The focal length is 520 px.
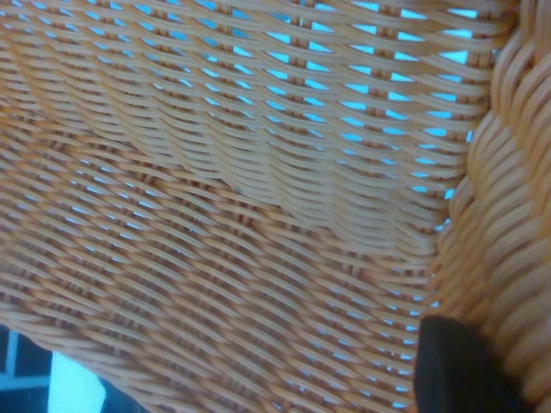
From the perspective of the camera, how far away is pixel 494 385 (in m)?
0.092

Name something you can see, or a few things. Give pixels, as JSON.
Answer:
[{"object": "brown basket", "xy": [241, 215]}]

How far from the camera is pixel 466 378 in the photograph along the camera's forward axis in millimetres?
93
